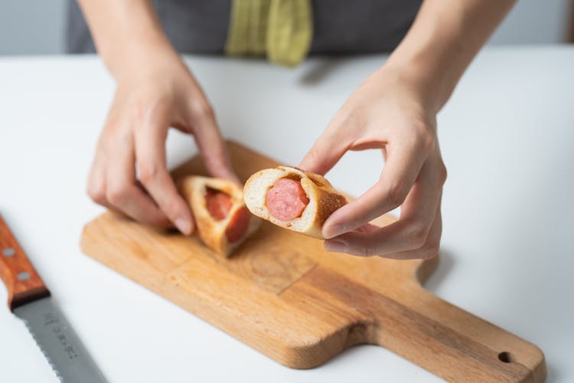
Operator: depth check: the point at (306, 23) vs the pink sausage at (286, 199), which is farther
Robot: The point at (306, 23) is further away.
Operator: Compare the depth of the point at (548, 313) and the point at (572, 79); which is closer to the camera?
Robot: The point at (548, 313) is closer.
Operator: What's the distance from my viewpoint to the halved sausage roll at (292, 198) (centimetres)?
Robot: Around 81 centimeters.
